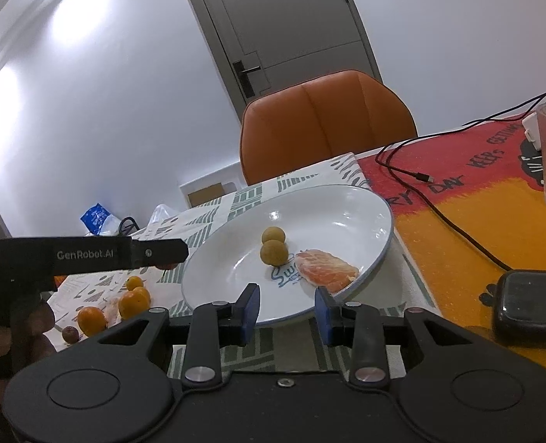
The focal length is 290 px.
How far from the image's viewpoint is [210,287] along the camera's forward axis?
0.899 ft

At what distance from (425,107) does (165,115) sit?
58.30 inches

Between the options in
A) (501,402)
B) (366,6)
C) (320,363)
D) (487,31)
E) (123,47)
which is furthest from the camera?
(123,47)

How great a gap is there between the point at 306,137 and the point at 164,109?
1256 mm

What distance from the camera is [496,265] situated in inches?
7.16

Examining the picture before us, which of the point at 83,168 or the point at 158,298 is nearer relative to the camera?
the point at 158,298

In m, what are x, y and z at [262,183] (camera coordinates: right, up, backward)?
(-0.020, 0.074, -0.557)

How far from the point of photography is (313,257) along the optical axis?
9.69 inches

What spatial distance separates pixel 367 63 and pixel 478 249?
1.63 m

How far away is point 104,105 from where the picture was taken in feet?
5.29

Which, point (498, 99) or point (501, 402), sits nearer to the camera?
point (501, 402)

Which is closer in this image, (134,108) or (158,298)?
(158,298)

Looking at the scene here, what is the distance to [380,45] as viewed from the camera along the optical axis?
1.28 metres

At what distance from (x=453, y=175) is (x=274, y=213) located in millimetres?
243

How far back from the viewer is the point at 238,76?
1.54m

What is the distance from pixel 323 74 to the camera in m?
1.52

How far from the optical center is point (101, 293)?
397mm

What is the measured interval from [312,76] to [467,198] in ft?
4.92

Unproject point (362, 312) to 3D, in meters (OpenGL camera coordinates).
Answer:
(0.030, -0.031, -0.091)

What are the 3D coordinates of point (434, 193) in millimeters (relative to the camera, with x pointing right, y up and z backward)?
(193, 33, -309)

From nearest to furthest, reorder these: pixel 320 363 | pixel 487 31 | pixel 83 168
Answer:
pixel 320 363, pixel 487 31, pixel 83 168

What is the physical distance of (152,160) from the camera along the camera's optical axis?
5.858 ft

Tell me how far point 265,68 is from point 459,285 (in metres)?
1.64
